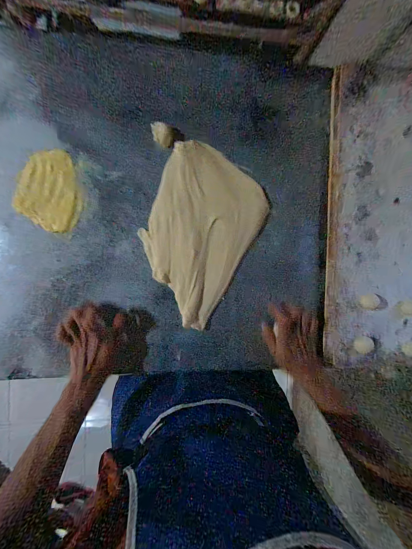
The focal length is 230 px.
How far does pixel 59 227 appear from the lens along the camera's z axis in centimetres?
40.3

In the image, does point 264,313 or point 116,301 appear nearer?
point 116,301

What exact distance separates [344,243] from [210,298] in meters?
0.295

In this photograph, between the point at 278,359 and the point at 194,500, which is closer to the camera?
the point at 194,500

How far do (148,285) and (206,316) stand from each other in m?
0.127

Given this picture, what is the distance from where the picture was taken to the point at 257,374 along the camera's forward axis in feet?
1.396

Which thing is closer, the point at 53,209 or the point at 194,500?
the point at 194,500

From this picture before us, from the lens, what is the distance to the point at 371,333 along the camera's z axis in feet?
1.522

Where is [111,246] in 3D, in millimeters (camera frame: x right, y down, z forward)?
(-174, -52, 416)

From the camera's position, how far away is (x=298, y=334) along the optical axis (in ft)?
1.440

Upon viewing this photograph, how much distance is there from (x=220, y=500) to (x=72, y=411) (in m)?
0.259

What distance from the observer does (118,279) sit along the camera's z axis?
1.360 feet

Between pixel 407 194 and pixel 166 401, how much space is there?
62.7 cm

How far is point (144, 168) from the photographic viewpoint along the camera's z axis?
43.3cm

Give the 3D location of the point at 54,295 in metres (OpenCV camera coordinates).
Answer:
(-0.269, 0.037, 0.402)

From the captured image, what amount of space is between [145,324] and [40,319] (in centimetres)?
18.3

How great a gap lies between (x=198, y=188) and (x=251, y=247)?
0.503 ft

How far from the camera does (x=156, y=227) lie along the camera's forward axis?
0.421 metres

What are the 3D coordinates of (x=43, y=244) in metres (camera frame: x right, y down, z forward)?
(-0.287, -0.052, 0.399)

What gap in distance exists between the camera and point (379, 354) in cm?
46.5

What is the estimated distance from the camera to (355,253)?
460mm
